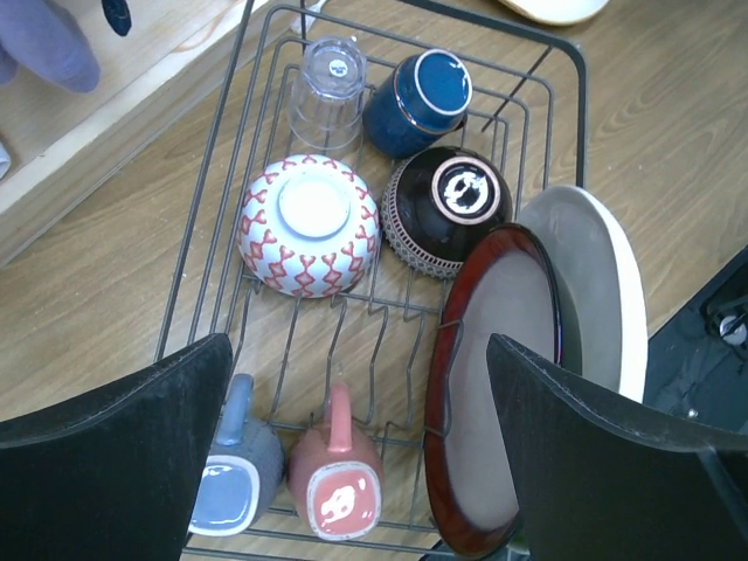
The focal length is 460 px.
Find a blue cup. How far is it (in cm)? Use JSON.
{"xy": [415, 103], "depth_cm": 33.0}
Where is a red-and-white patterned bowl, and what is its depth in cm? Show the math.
Pixel: (311, 228)
Edges: (308, 154), (308, 296)
Size in pixels = 296 − 154 = 142 px
Actual size ≈ 10.7 cm
Distance = focal length × actual size ÷ size in pixels = 460 × 10.7 ÷ 142 = 34.7 cm
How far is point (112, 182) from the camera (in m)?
0.38
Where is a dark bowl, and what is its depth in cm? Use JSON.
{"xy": [451, 210], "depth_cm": 33.6}
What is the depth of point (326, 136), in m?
0.37
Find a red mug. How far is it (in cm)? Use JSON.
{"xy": [337, 479], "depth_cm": 26.2}
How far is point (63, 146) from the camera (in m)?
0.32
